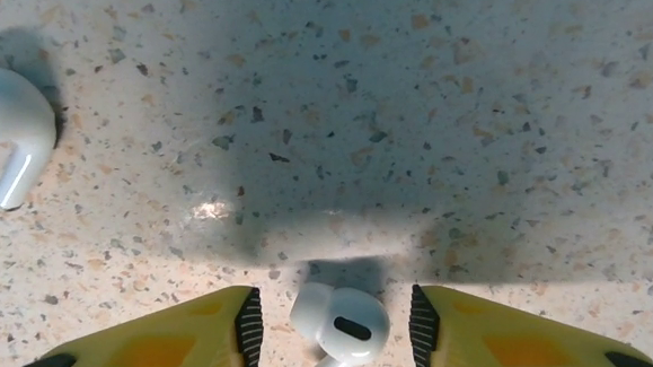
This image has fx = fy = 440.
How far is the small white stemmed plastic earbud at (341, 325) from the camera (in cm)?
8.8
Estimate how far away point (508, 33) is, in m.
0.077
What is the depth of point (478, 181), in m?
0.089
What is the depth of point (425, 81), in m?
0.082
